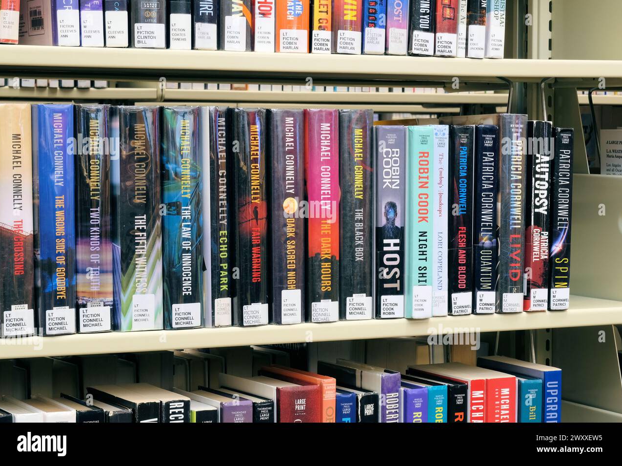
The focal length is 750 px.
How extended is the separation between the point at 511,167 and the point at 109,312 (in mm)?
675

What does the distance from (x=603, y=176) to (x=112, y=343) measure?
3.08ft

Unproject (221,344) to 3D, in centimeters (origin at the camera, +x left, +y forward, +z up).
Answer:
(13, 108, -16)

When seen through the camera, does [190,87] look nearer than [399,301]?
No

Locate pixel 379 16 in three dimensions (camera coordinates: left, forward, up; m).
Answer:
(-0.11, 1.18, 0.34)

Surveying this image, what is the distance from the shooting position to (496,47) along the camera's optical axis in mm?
1254

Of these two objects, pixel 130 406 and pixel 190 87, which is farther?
pixel 190 87

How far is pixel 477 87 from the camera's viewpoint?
1614 millimetres

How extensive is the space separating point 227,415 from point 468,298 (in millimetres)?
428

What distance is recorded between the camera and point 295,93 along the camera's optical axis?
1.95 metres

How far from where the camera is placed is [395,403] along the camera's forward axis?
48.5 inches

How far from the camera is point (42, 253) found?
40.3 inches

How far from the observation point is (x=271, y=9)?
1129 millimetres

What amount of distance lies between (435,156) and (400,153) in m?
0.06

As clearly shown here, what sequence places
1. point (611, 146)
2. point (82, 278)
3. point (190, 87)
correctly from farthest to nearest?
point (190, 87), point (611, 146), point (82, 278)

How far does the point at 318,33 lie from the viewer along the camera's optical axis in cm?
115

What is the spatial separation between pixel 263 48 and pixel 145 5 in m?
0.18

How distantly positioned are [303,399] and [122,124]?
0.50m

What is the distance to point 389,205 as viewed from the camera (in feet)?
3.87

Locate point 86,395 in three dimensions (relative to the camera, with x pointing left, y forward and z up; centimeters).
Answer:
(37, 125, -27)

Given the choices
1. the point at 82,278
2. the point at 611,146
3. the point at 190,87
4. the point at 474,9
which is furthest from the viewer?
the point at 190,87

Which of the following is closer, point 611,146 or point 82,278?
point 82,278

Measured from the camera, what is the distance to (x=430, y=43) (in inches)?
47.7
